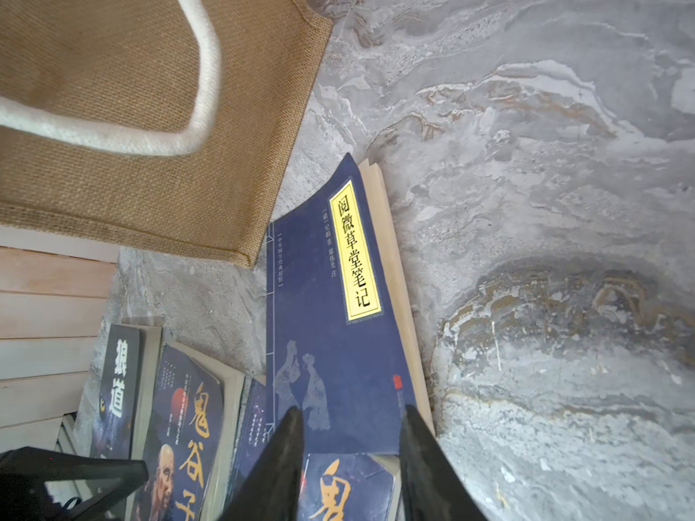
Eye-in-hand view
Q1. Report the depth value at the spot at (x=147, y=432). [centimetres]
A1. It's roughly 35.8 centimetres from the lens.

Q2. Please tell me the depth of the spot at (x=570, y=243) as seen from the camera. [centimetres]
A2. It's roughly 15.6 centimetres from the lens.

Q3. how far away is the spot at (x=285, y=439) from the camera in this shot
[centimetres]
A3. It's 7.9 centimetres away.

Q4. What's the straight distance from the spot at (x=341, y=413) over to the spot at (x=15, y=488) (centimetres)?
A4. Looks like 19.4 centimetres.

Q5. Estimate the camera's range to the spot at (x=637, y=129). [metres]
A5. About 0.147 metres.

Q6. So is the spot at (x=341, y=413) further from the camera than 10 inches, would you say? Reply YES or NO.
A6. NO

